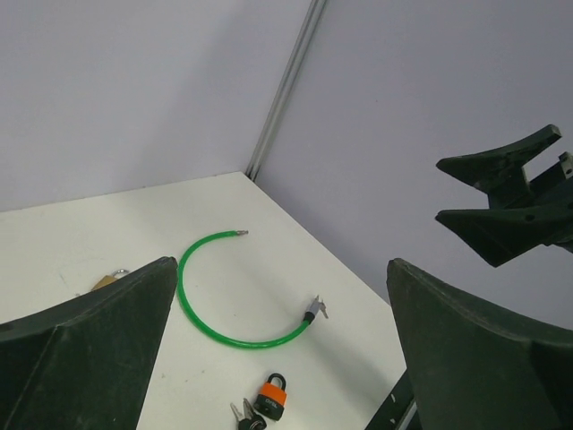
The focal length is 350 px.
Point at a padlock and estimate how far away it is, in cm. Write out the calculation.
Position in the image: (269, 403)
Edges: (260, 389), (285, 400)
Apparent size = sqrt((285 - 260)^2 + (400 - 389)^2) = 27 px
Real size: about 4.2 cm
Depth = focal length * real size / apparent size = 350 * 4.2 / 27 = 54.4 cm
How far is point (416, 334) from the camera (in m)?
0.12
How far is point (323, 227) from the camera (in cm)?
100.1
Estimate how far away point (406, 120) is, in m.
0.79
